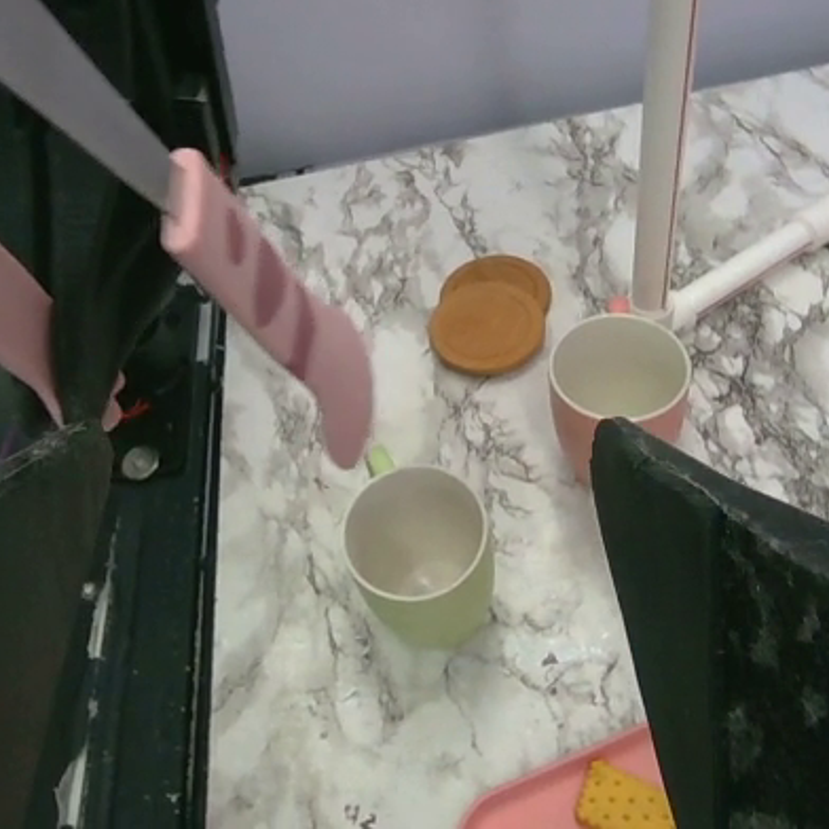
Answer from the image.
the pale green mug seen at 417,527, width
About 8.6 cm, judging by the image.

